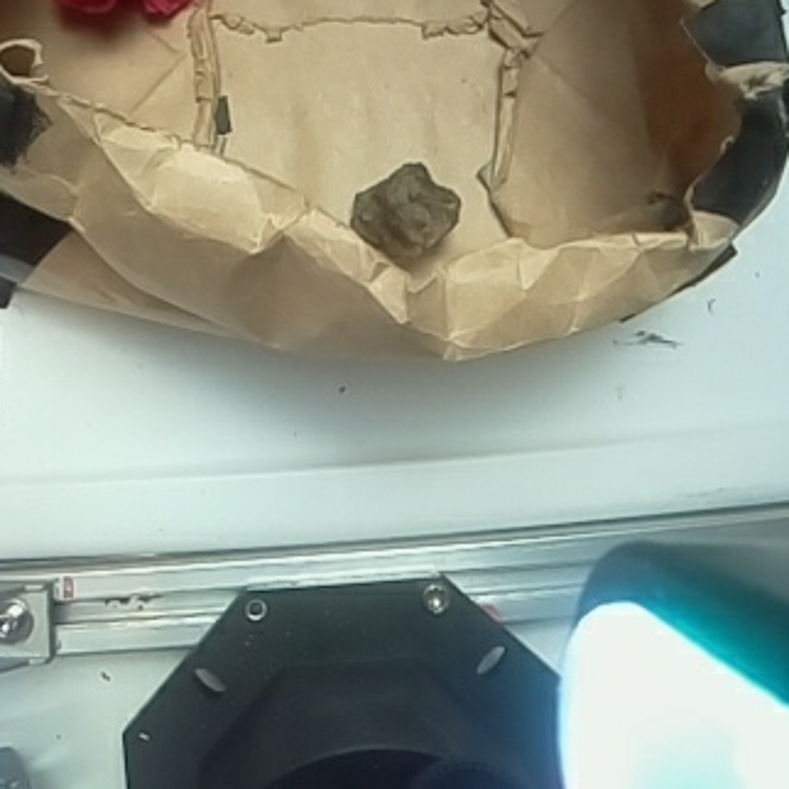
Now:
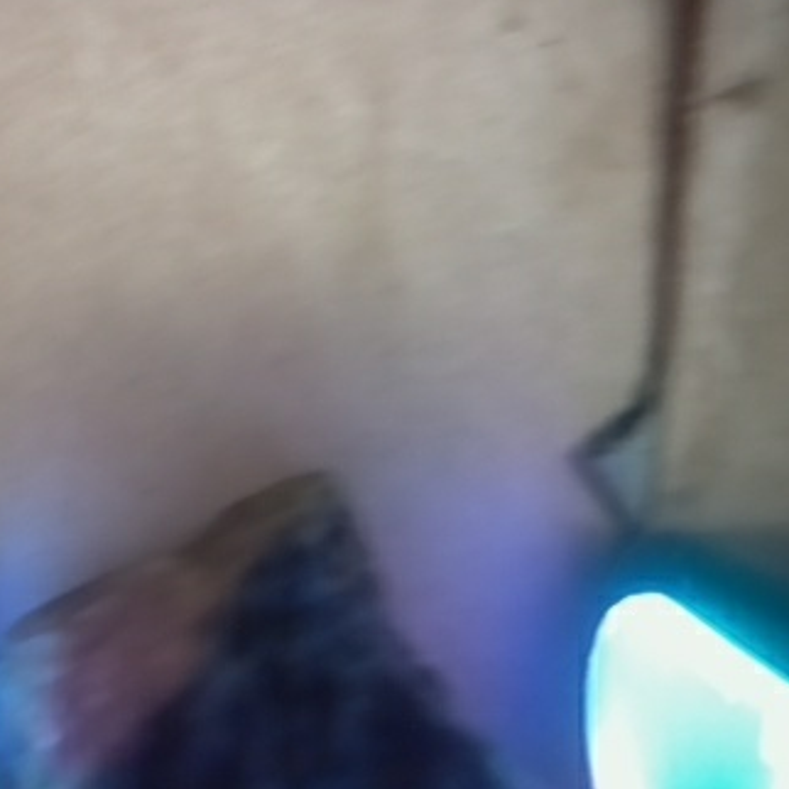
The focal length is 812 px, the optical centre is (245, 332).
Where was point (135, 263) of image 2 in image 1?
[380, 125]
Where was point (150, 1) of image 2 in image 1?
[386, 72]
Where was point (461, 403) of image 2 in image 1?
[448, 159]
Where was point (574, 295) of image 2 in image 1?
[475, 138]
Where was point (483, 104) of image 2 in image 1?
[456, 97]
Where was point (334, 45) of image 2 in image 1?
[425, 83]
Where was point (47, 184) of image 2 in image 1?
[363, 108]
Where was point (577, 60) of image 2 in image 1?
[478, 89]
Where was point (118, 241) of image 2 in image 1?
[377, 120]
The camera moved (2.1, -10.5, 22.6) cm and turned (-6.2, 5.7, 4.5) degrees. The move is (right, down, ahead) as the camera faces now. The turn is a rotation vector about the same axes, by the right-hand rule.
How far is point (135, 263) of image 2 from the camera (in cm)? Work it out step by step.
In image 1: (380, 125)
Lens distortion: small
With the camera's turn undone = (380, 125) rotated by (6.2, -5.7, -4.5) degrees = (281, 24)
Parallax in y = 24 - 263 = -239 px
Pixels from centre = 24 - 332 = -308 px
Depth = (focal length * move down - pixels from centre * move ahead) / parallax = (812 * (-10.5) - (-308) * 22.6) / (-239) = (-8526 - (-6960.8)) / (-239) = -1565.2 / (-239) = 6.5 cm
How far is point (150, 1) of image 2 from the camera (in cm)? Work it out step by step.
In image 1: (386, 72)
Lens distortion: small
With the camera's turn undone = (386, 72) rotated by (6.2, -5.7, -4.5) degrees = (283, -33)
Parallax in x = 283 - 150 = 133 px
Pixels from centre = 283 - 245 = 38 px
Depth = (focal length * move right - pixels from centre * move ahead) / parallax = (812 * 2.1 - 38 * 22.6) / 133 = (1705.2 - 858.8) / 133 = 846.4 / 133 = 6.4 cm
